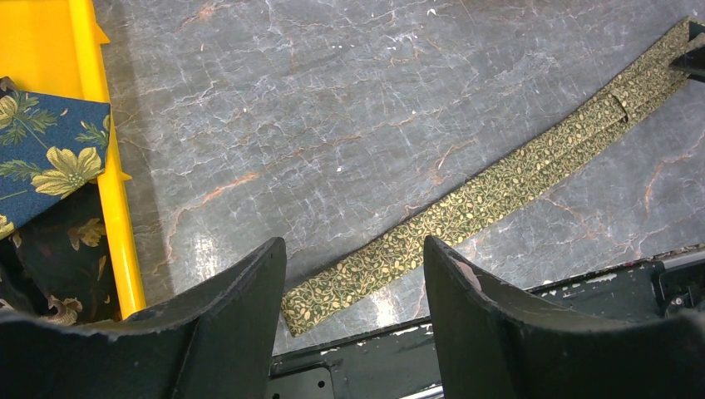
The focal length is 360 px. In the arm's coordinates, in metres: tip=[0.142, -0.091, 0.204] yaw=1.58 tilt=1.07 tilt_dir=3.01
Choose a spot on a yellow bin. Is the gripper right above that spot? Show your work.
Yellow bin: pixel (52, 36)
Where the gripper would land: (304, 254)
Offset right in the picture ~ -0.220 m
Offset up in the picture ~ 0.186 m
Picture right, in the arm's axes = (cos(yaw), sin(yaw)) = (cos(1.58), sin(1.58)) = (-0.009, 1.000)
Picture up, in the arm's axes = (-sin(yaw), cos(yaw)) = (-1.000, -0.009)
Move = offset right * picture right + offset up * picture up = -0.220 * (-0.009, 1.000) + 0.186 * (-1.000, -0.009) = (-0.184, -0.222) m
New position = tip + move = (0.142, -0.091) + (-0.184, -0.222) = (-0.042, -0.313) m
Length of the move = sqrt((-0.184)**2 + (-0.222)**2) = 0.288 m
Lined up (within 0.02 m)? 0.288 >= 0.02, so no
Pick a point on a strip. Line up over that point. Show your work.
Strip: pixel (522, 174)
Where the gripper would land: (304, 254)
Offset right in the picture ~ 0.241 m
Offset up in the picture ~ 0.087 m
Picture right, in the arm's axes = (cos(yaw), sin(yaw)) = (cos(1.58), sin(1.58)) = (-0.009, 1.000)
Picture up, in the arm's axes = (-sin(yaw), cos(yaw)) = (-1.000, -0.009)
Move = offset right * picture right + offset up * picture up = 0.241 * (-0.009, 1.000) + 0.087 * (-1.000, -0.009) = (-0.089, 0.240) m
New position = tip + move = (0.142, -0.091) + (-0.089, 0.240) = (0.053, 0.149) m
Length of the move = sqrt((-0.089)**2 + 0.240**2) = 0.256 m
Already lined up (within 0.02 m)? 0.256 >= 0.02, so no
